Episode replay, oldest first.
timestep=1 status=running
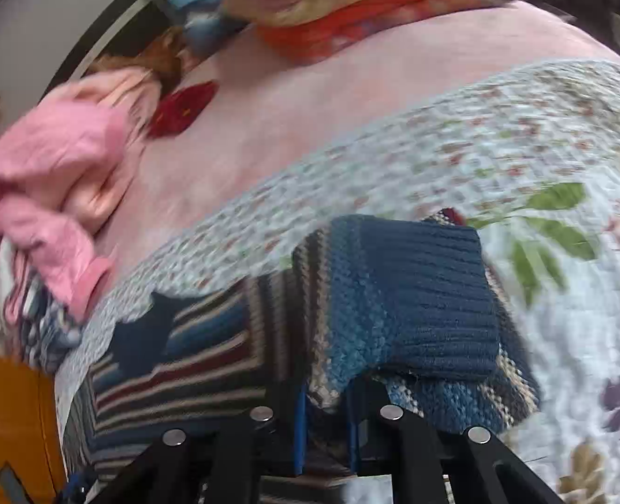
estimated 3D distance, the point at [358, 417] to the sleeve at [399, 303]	0.058 metres.
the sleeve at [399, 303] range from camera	0.117 metres.
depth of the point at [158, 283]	0.369 metres.
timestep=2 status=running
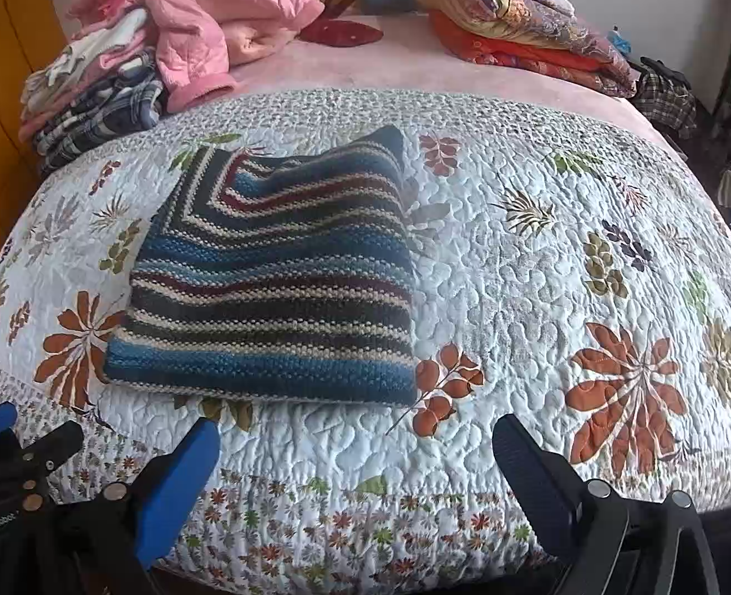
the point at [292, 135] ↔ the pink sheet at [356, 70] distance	0.327 metres.
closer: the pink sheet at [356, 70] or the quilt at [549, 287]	The quilt.
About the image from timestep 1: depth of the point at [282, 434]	0.066 metres.
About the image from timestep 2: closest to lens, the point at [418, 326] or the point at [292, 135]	The point at [418, 326].
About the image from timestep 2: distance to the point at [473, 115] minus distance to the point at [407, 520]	0.299 metres.
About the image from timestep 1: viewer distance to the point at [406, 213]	0.225 metres.
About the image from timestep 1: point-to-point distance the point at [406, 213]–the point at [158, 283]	0.338 metres.
